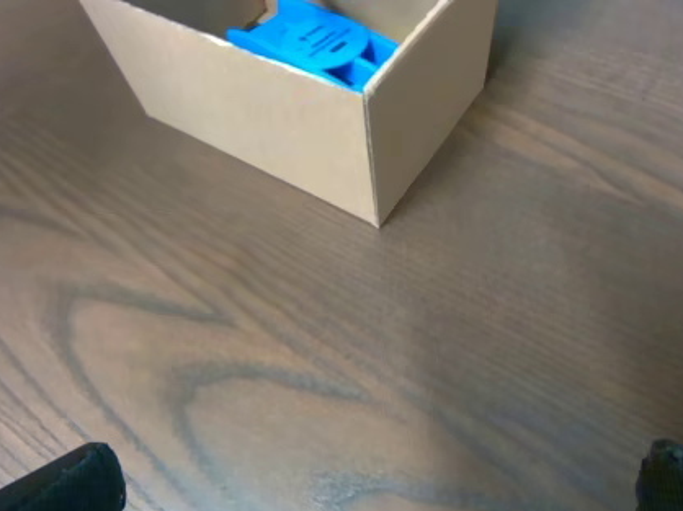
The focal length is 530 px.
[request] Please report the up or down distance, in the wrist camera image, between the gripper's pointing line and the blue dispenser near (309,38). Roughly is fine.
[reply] Up 0.08 m.
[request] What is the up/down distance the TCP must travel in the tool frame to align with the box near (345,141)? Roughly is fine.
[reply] Up 0.03 m.
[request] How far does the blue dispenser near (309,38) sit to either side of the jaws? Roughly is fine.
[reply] Left 0.05 m.
